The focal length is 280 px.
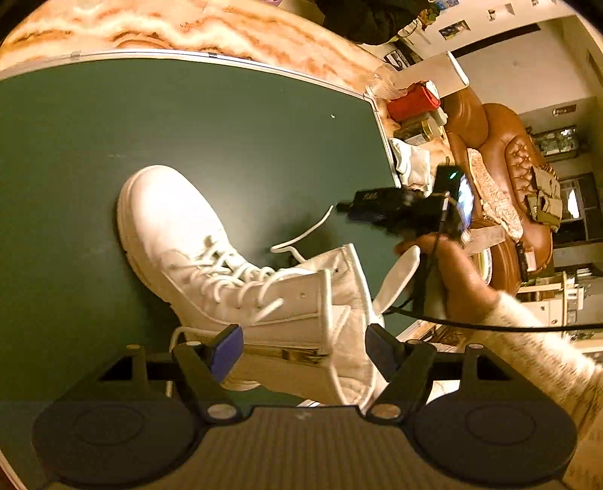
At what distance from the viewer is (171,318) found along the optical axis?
0.291 m

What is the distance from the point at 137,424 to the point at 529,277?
283.4cm

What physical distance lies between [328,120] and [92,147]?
425 millimetres

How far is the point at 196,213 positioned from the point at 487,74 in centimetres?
310.4

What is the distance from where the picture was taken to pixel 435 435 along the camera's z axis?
46 millimetres

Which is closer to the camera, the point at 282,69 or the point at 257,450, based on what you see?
the point at 257,450

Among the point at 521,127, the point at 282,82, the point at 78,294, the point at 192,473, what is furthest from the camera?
the point at 521,127

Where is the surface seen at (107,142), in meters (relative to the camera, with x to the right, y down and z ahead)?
(-0.236, -0.141, 0.251)

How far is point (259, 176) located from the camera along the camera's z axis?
389 mm

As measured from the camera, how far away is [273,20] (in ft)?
1.525

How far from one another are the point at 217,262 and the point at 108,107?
0.260 meters

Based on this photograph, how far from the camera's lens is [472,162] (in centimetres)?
162.1

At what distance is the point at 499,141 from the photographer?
5.199ft

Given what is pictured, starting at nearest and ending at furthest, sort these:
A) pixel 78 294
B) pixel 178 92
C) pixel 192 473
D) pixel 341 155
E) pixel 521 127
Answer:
pixel 192 473, pixel 78 294, pixel 178 92, pixel 341 155, pixel 521 127

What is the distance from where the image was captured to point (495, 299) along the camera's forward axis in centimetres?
27.3

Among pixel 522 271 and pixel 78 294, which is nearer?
pixel 78 294

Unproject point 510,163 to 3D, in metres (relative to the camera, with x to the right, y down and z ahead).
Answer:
(1.553, -0.730, 1.608)

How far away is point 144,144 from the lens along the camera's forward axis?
283 mm

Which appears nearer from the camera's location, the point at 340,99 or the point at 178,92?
the point at 178,92

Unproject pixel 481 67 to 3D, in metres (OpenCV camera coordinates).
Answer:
(1.780, -1.944, 1.889)

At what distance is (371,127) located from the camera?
60.7 cm

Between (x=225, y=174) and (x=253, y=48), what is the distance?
0.996 ft

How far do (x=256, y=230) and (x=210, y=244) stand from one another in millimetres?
131
